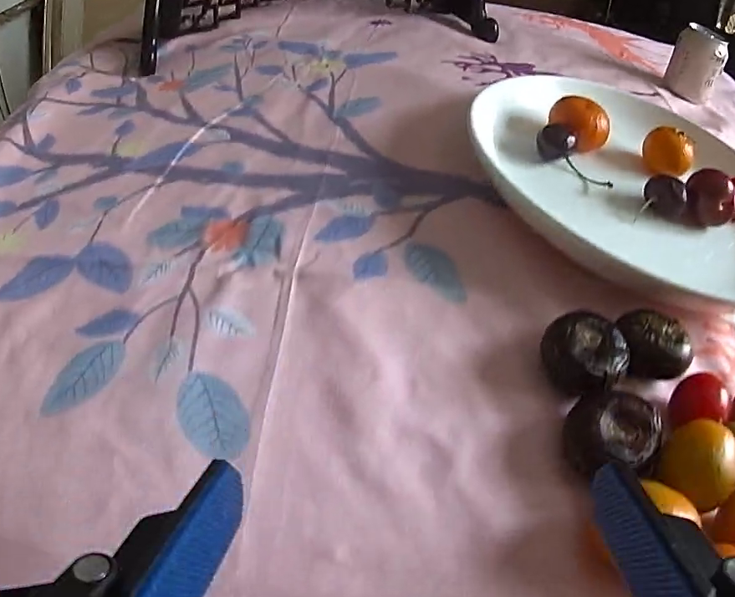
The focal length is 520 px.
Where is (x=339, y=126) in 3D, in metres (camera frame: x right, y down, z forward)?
(-0.021, -0.122, 0.351)

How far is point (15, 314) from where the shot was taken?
0.726ft

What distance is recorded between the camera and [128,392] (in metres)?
0.196

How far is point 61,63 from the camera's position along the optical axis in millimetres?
447

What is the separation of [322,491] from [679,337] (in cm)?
17.2

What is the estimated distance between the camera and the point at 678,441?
0.164 m

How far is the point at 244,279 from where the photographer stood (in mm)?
243

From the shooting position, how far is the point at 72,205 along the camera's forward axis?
0.938 feet

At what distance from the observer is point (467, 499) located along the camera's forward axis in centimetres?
17.5

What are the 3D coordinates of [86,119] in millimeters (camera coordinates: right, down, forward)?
(-240, -153, 370)

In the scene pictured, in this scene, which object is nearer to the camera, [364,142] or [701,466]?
[701,466]

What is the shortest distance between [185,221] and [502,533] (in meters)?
0.224

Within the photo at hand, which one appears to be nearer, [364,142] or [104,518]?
[104,518]

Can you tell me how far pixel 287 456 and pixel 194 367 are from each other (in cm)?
5.7

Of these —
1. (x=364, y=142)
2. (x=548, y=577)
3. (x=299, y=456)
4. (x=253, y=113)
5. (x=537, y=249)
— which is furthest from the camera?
(x=253, y=113)

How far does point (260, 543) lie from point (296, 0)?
61.3cm

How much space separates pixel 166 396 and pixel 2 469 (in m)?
0.082

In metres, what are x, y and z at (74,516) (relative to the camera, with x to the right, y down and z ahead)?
(-0.111, 0.078, 0.156)

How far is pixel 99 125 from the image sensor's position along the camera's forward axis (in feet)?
1.185

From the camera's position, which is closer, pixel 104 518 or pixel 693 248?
pixel 104 518

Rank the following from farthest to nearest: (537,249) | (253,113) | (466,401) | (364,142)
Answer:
(253,113) → (364,142) → (537,249) → (466,401)

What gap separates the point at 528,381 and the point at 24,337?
0.240 meters

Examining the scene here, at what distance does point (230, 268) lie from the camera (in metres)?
0.249
